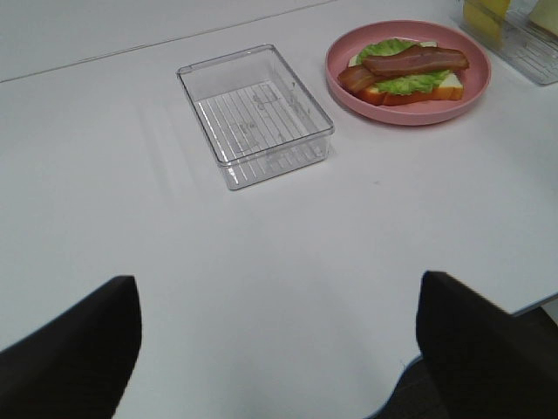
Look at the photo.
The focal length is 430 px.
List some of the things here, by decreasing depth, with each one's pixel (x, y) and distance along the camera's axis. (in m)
green lettuce leaf: [391, 46], 0.588 m
pink plate: [475, 79], 0.553 m
bacon strip: [416, 59], 0.547 m
bacon strip: [356, 78], 0.542 m
green lettuce leaf: [408, 85], 0.536 m
bread slice: [451, 88], 0.533 m

